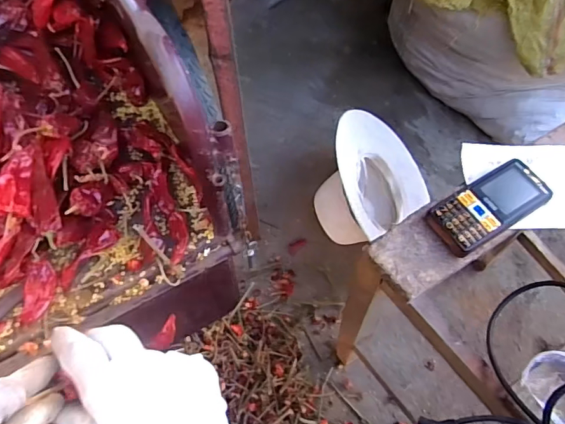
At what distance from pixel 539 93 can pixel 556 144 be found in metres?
0.57

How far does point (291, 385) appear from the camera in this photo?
2.470ft

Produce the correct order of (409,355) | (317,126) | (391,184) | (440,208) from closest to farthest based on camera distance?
1. (440,208)
2. (409,355)
3. (391,184)
4. (317,126)

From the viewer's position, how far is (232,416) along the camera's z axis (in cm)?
69.8

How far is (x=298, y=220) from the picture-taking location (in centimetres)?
95.9

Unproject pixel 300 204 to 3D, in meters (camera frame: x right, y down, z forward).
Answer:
(0.040, -0.015, 0.976)

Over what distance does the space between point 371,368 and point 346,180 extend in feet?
0.99

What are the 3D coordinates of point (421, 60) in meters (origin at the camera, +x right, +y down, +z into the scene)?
(0.323, -0.349, 1.044)

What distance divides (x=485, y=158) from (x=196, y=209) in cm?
32.7

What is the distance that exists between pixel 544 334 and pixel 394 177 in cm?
41.1

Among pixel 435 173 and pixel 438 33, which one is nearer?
pixel 438 33

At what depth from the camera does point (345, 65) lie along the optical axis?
1192 mm

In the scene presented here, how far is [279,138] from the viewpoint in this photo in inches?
42.41

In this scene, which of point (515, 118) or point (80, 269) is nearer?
point (80, 269)

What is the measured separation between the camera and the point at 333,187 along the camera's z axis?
86.3cm

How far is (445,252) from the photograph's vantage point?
0.44 m

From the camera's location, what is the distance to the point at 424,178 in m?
1.03

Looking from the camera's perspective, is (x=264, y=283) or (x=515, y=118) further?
(x=515, y=118)

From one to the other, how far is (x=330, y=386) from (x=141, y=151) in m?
0.52

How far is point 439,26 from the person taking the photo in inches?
34.72

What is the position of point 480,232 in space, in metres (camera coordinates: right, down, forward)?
(0.192, 0.020, 0.427)

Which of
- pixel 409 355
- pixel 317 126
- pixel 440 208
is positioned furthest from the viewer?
pixel 317 126

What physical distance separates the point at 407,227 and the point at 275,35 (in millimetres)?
963
